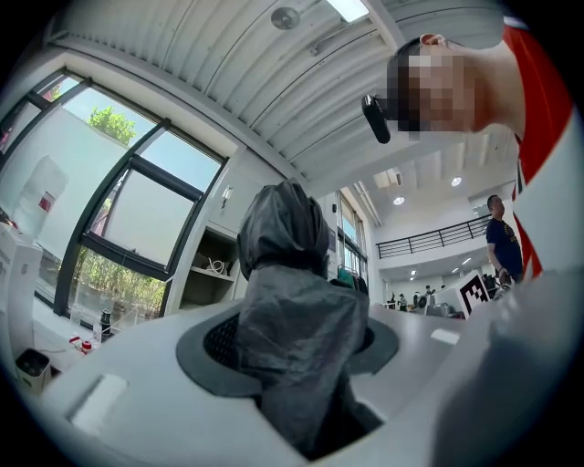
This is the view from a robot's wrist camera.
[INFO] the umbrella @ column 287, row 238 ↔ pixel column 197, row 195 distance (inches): 62.1
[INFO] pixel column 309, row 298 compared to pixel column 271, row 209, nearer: pixel column 309, row 298
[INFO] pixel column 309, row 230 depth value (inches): 3.9
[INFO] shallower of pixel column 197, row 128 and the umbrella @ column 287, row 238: umbrella @ column 287, row 238
